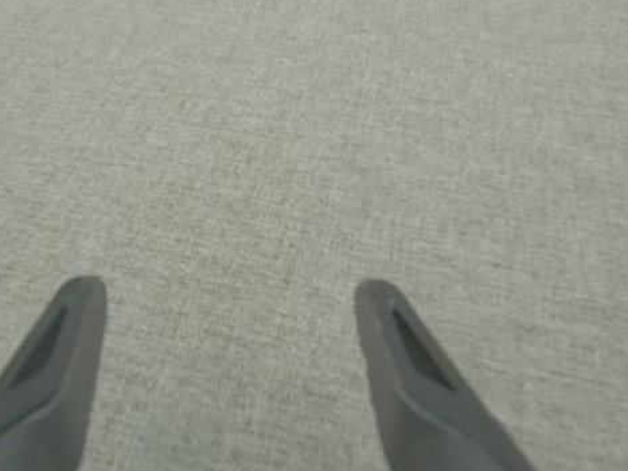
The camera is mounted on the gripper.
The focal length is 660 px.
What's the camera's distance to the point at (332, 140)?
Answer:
Looks like 7.5 in.
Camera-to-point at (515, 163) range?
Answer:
7.4 in or so.
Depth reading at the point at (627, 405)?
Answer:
I'd estimate 5.5 in.
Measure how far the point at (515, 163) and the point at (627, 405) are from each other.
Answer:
Straight line: 2.9 in.
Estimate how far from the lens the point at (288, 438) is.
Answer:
Depth: 5.1 in.
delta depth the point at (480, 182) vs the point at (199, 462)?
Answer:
The point at (480, 182) sits 2.2 in further back.
